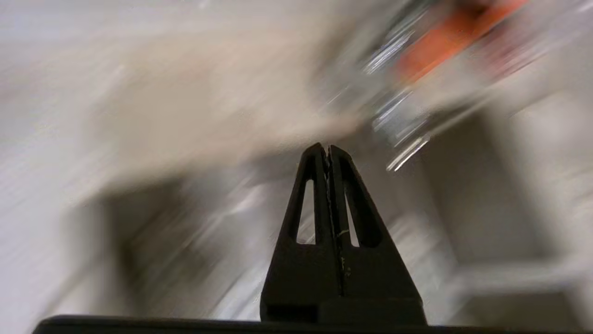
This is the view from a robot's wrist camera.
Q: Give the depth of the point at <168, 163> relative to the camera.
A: 0.255 metres
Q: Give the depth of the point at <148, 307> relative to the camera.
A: 0.231 metres
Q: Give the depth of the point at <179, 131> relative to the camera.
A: 0.264 metres
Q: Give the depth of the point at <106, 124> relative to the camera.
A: 0.244 metres
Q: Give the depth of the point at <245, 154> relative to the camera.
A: 0.282 metres
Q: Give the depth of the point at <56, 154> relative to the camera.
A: 0.228 metres
